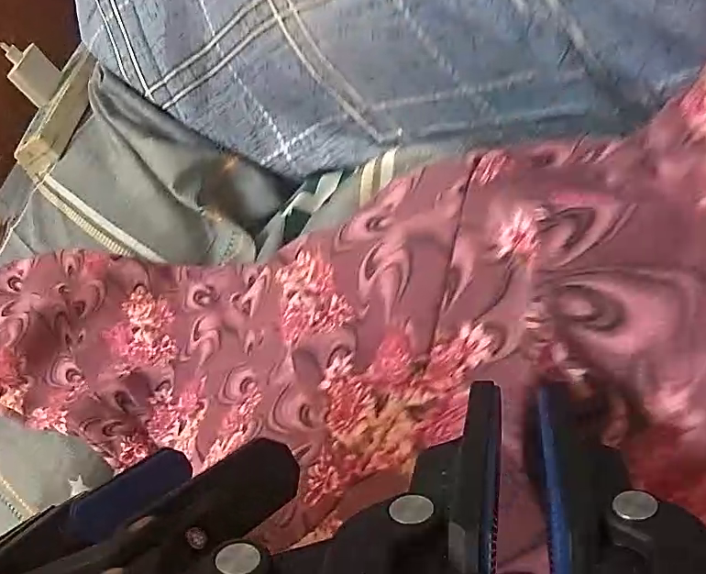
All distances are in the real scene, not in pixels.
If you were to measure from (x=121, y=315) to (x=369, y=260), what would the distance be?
0.220 m

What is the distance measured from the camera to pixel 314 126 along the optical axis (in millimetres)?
332

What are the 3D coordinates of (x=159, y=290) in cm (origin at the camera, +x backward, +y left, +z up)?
(-38.3, 13.7, -0.4)

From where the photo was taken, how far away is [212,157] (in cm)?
40.2

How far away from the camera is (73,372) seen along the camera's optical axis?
1.174 ft

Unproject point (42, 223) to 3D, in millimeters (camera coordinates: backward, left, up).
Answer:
(-440, 277, 48)

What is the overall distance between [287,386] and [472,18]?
177 mm

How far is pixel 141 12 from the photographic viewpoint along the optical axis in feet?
1.183

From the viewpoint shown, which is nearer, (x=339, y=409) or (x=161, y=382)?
(x=339, y=409)

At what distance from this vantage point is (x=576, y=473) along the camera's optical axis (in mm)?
85

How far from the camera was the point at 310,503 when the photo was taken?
0.675ft

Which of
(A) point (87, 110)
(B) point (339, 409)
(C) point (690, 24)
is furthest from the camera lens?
(A) point (87, 110)

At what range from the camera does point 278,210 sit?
39.2 centimetres

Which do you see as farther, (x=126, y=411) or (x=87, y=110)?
(x=87, y=110)

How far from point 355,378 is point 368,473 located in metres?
0.041

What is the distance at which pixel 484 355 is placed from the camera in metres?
0.173

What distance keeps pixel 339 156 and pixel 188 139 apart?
13.9 centimetres

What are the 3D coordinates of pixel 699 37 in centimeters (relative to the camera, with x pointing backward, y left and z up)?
(-15.3, -11.4, 8.7)

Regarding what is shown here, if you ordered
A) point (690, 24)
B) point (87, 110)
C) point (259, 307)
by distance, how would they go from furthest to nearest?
point (87, 110) → point (259, 307) → point (690, 24)

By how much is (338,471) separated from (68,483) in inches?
10.06

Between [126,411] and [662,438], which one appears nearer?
[662,438]

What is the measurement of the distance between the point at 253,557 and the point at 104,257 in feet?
1.226

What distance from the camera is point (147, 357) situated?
14.22 inches
